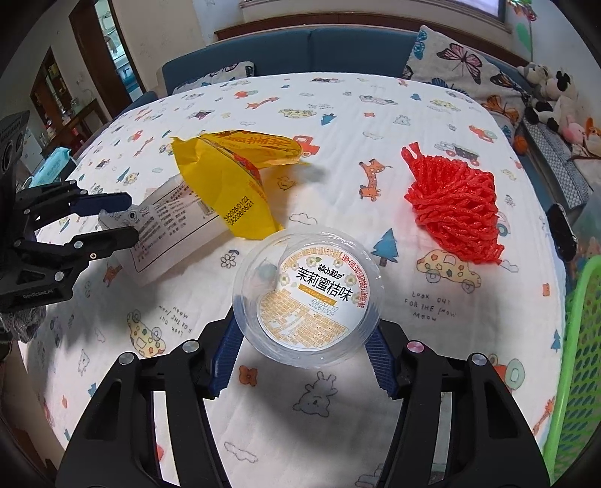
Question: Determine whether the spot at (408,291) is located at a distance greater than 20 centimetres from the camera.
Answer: no

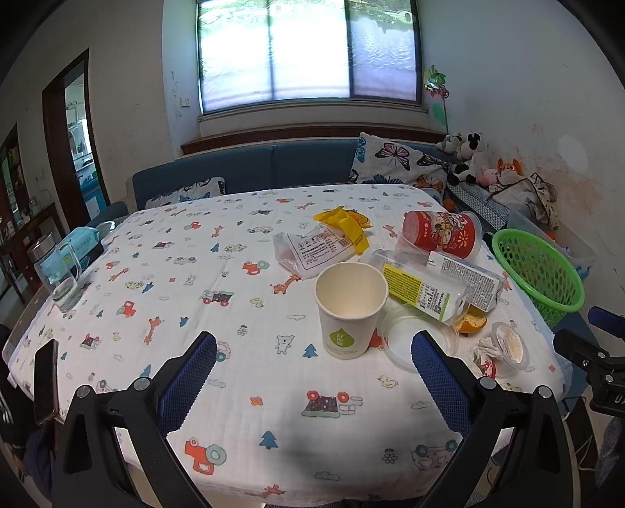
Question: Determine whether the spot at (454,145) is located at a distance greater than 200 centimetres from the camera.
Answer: no

